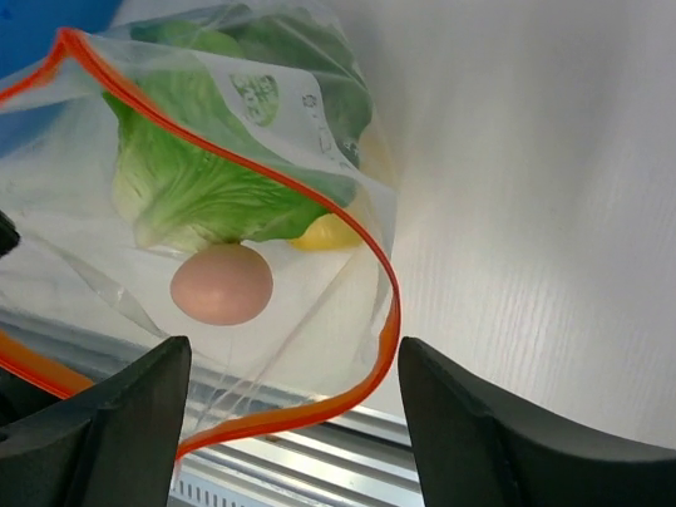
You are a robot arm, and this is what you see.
Input: How far is the blue bin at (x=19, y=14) from the end effector fingertips?
Output: 308 mm
